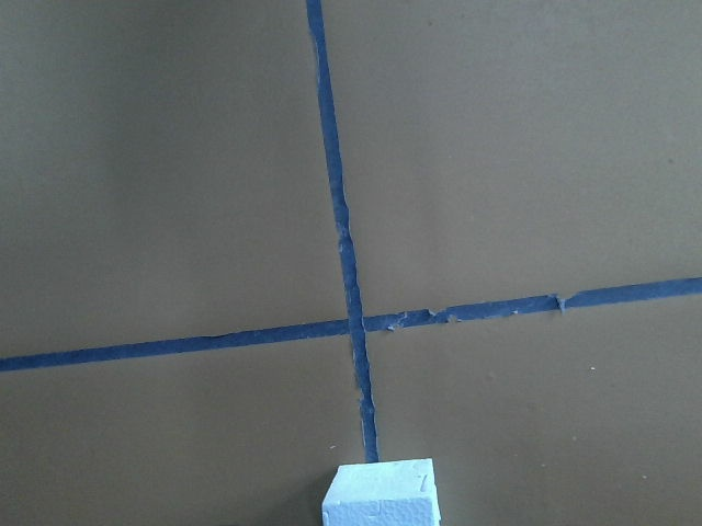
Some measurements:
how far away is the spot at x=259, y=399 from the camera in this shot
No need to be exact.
34 centimeters

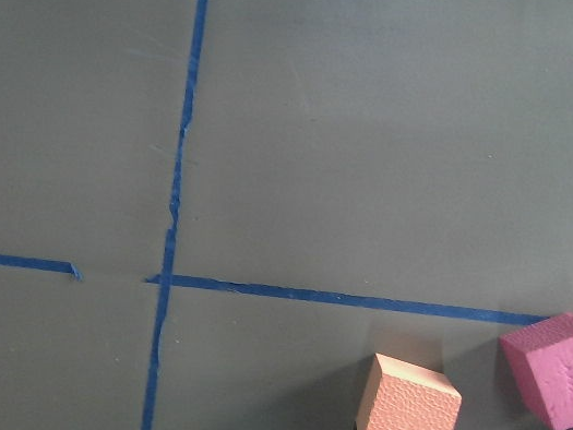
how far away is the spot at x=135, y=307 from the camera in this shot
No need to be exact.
45 centimeters

